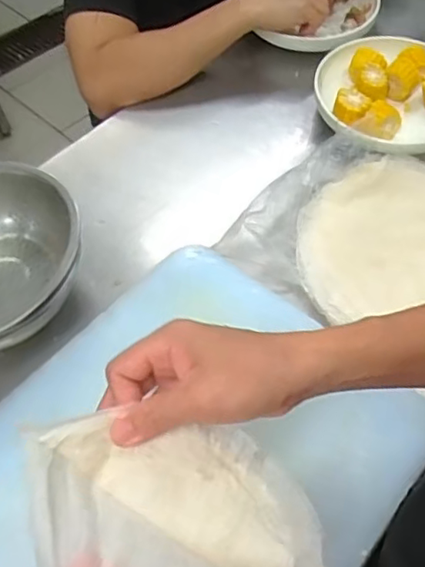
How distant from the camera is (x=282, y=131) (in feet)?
2.673

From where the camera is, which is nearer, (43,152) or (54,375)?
(54,375)

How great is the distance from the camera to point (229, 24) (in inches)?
32.23

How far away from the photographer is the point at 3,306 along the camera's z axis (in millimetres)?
663

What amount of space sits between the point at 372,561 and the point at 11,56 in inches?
82.20

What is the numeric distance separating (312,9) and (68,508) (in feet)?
2.355

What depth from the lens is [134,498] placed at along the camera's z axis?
1.268ft

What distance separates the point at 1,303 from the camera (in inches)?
26.14

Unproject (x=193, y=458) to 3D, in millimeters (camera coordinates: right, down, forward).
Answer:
(-9, 108, 394)

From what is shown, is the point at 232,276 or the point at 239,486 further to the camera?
the point at 232,276

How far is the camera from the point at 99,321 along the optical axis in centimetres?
64.3

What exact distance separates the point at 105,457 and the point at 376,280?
0.375m

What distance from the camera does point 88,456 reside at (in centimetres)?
38.6

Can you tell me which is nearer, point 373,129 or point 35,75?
point 373,129

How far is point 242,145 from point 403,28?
0.358 m

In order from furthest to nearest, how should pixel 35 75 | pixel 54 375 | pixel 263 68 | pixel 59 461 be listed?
pixel 35 75, pixel 263 68, pixel 54 375, pixel 59 461

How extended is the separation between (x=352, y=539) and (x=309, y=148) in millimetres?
484

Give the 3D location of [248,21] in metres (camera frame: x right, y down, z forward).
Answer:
(0.051, -0.377, 0.813)

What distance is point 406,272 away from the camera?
65.6 cm

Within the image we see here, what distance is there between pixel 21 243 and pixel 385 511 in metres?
0.465

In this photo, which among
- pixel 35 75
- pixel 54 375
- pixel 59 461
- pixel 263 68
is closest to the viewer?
pixel 59 461

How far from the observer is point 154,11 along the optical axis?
35.68 inches

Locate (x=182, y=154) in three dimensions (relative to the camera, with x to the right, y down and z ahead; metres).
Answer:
(-0.039, -0.183, 0.825)
